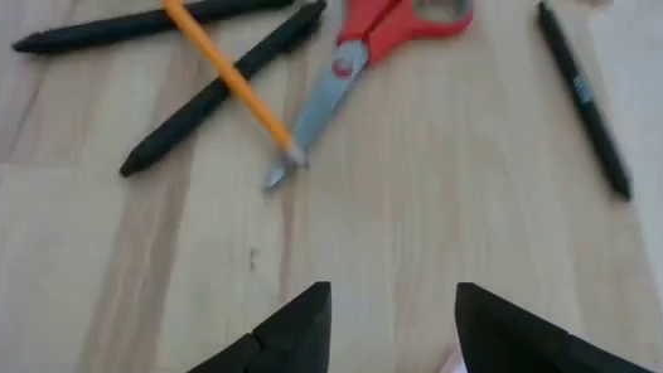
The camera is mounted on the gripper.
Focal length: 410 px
the orange pencil located at (188,24) lateral offset from the fingertips (meters): 0.09 to the left
gap fingertips the black pen located at (582,95) (meters): 0.21
fingers-to-scissors located at (383,23) vertical offset, gripper frame (meters): 0.08 up
camera range to the scissors located at (383,23) (meters): 0.23
the orange pencil located at (188,24) forward distance from tips along the tool axis (meters): 0.12
